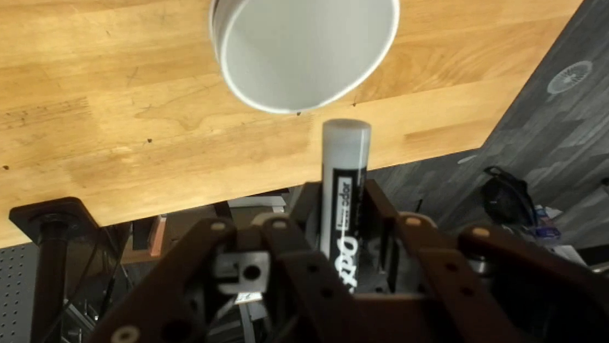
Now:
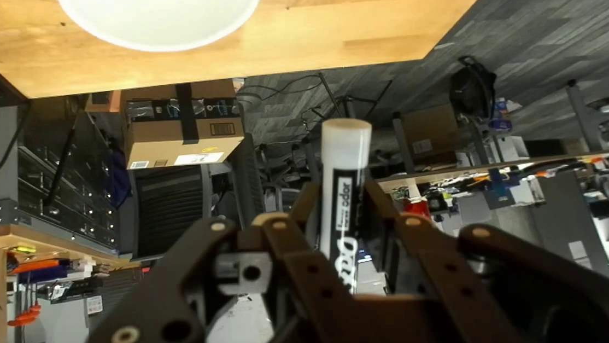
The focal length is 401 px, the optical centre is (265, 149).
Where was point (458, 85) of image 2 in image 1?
[491, 195]
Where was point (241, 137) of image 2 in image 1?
hidden
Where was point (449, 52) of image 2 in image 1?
[473, 165]
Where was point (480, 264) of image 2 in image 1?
on the gripper
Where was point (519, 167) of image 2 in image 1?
hidden
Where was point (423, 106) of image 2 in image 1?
[460, 223]
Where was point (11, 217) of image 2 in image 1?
out of view
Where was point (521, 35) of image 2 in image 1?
[540, 140]
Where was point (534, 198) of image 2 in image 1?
out of view
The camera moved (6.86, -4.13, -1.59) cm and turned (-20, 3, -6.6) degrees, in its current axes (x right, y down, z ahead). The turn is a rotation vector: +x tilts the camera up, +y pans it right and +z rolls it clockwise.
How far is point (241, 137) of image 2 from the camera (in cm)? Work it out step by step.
Match in image 1: hidden, so can't triangulate
Depth by eye: about 125.8 cm
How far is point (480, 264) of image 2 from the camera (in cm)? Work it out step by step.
Match in image 1: it moves with the camera, so can't triangulate
Depth by eye: about 11.5 cm
